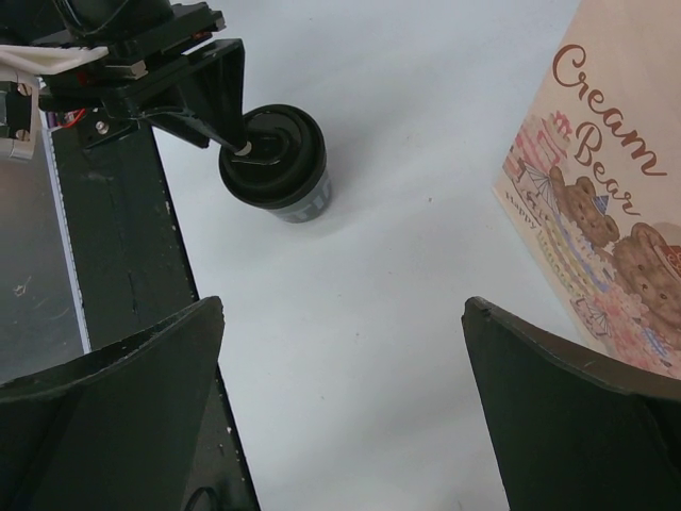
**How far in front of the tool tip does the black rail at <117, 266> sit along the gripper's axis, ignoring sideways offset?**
Estimated 18.5 cm.

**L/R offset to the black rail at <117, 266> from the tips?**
Best guess: 23.8 cm to the left.

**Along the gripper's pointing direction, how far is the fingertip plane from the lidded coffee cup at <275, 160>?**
Still 17.7 cm.

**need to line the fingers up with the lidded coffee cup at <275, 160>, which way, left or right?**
The lidded coffee cup at <275, 160>? left.

